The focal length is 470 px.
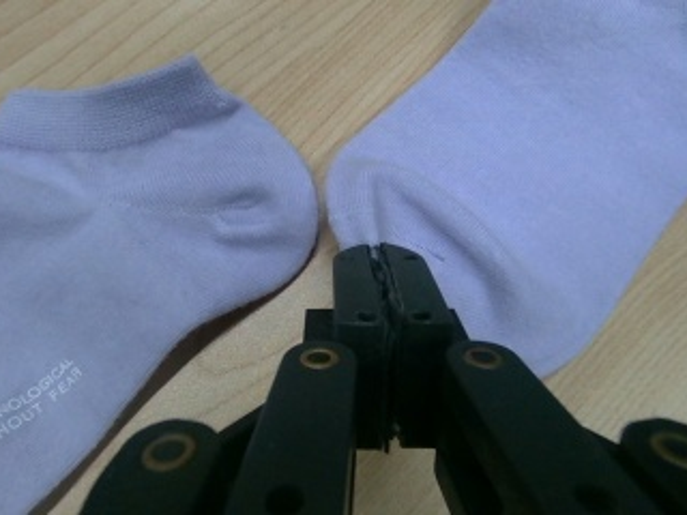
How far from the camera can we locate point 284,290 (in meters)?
0.125

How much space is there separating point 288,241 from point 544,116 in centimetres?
7.9

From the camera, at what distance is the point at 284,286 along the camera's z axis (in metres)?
0.126

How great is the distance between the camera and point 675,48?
0.139 meters

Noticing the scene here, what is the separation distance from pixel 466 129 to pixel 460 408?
3.37 inches

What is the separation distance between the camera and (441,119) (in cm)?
13.0

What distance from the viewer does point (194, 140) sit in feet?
0.427

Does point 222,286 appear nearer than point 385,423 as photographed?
No

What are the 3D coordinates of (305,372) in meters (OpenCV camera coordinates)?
(-0.006, 0.017, 0.068)

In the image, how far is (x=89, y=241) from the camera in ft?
0.389

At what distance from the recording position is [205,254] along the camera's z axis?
0.120m

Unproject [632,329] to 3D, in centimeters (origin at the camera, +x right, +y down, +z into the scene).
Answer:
(7.8, 2.0, 12.9)

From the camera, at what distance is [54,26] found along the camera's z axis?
0.472 feet

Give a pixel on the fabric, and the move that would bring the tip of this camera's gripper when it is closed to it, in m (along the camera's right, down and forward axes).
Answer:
[387, 209], offset (0.005, -0.019, 0.000)

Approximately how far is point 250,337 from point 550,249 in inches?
3.09

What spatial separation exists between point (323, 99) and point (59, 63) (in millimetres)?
83

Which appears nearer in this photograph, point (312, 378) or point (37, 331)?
point (312, 378)

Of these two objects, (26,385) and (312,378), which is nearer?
(312,378)
